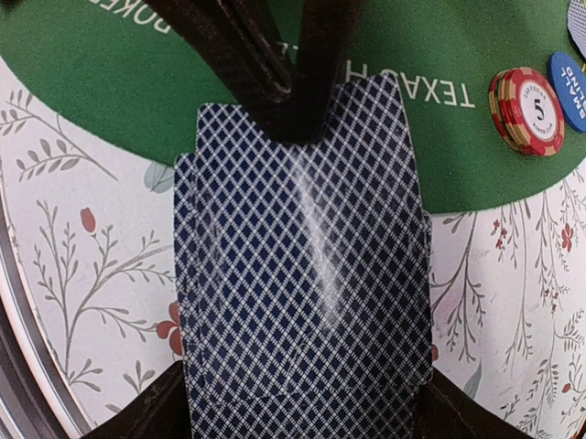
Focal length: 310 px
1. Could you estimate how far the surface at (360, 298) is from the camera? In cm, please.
7.8 centimetres from the camera.
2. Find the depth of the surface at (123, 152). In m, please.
The camera is 0.092 metres from the surface at (123, 152).
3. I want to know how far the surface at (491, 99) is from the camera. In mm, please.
Roughly 108 millimetres from the viewpoint.
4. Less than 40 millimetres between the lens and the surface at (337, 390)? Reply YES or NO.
NO
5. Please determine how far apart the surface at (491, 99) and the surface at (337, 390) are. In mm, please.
Straight line: 125 millimetres.
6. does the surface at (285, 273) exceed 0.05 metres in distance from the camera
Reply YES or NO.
YES
